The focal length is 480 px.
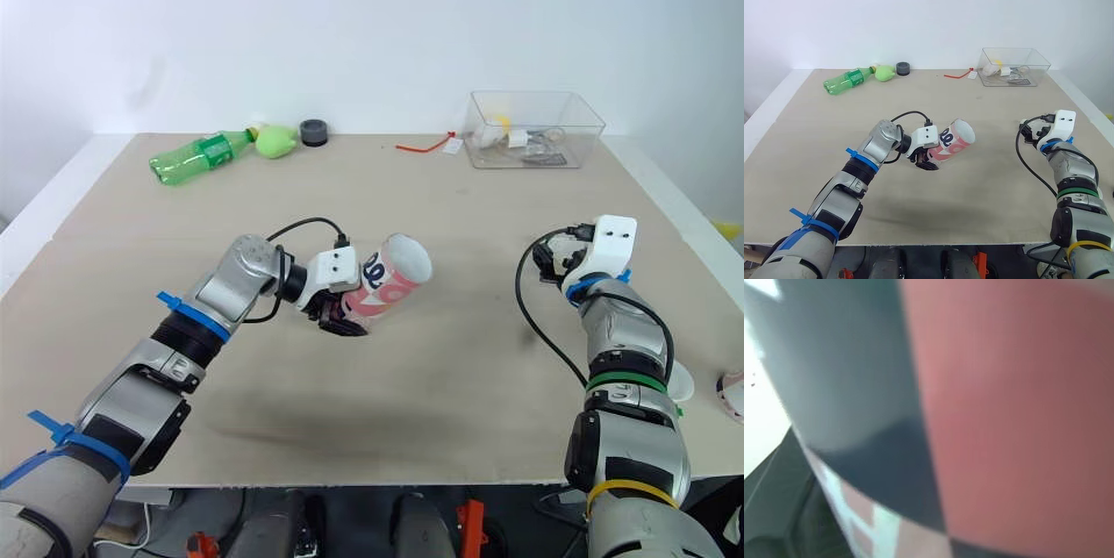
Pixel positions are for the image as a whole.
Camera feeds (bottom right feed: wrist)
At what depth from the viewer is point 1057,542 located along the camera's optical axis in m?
0.056

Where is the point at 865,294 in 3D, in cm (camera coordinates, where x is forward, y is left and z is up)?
(4.7, 0.6, 1.2)

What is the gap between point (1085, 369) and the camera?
43 mm

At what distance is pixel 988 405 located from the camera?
0.157ft

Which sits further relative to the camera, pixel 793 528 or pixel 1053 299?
pixel 793 528

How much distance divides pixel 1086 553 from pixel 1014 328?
30mm

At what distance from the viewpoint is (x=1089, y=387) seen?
0.144 ft

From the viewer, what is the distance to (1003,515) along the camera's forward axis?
56 mm

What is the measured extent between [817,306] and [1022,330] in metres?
0.022

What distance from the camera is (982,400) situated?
0.048 metres

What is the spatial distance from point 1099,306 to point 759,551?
0.050 metres

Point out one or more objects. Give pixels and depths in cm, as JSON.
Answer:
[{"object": "tube", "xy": [1071, 356], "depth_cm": 4.3}]

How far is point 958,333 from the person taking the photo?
1.76 inches

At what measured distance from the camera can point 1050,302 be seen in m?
0.041

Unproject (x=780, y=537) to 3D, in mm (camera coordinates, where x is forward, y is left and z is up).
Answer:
(63, 18, -14)
